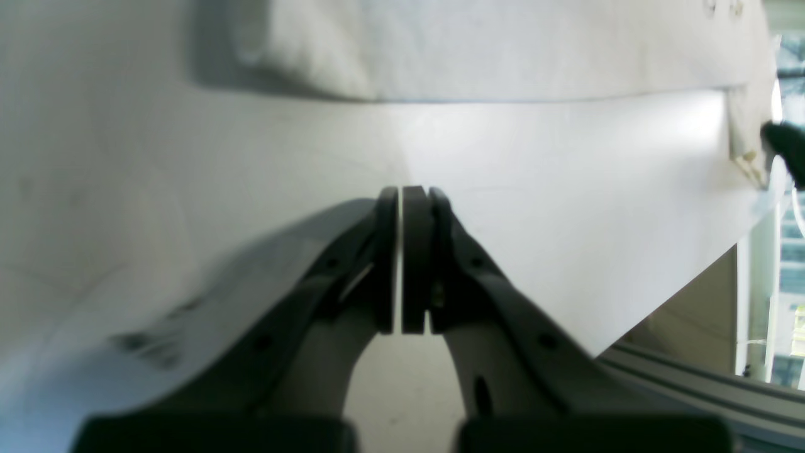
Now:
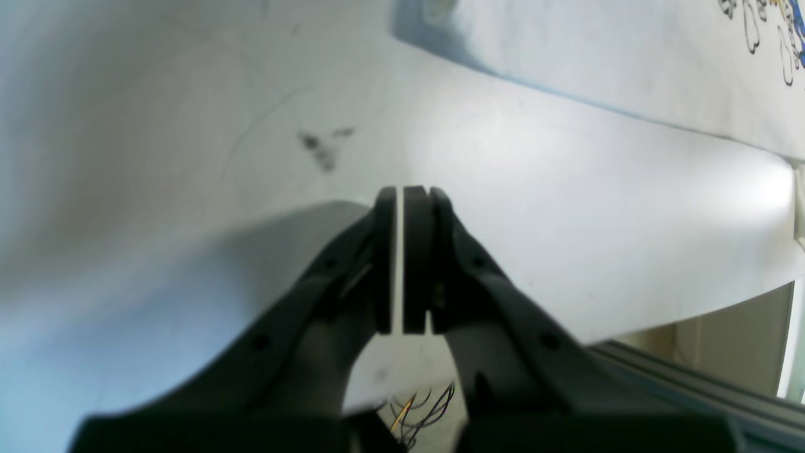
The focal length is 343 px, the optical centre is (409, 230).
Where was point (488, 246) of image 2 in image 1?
[413, 355]
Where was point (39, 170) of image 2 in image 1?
out of view
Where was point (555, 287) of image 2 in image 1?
hidden
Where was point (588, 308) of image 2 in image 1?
hidden
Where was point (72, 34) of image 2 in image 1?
out of view
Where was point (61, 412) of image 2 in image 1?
out of view
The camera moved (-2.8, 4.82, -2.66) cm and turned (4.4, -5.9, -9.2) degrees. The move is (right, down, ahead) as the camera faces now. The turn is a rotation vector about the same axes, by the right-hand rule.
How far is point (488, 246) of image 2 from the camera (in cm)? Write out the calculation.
In image 1: (413, 355)
Lens distortion: small
Corrected for the turn = (413, 355) rotated by (-4.4, 5.9, 9.2) degrees = (426, 388)
Parallax in y = 388 - 246 = 142 px
Pixels from centre = 388 - 230 = 158 px
Depth = (focal length · move down - pixels from centre · move ahead) / parallax = (343 · 4.82 - 158 · (-2.66)) / 142 = (1653.26 - (-420.28)) / 142 = 2073.54 / 142 = 14.6 cm
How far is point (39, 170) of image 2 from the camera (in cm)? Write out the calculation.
In image 1: out of view, so can't triangulate
Depth by eye ≈ 8.6 cm
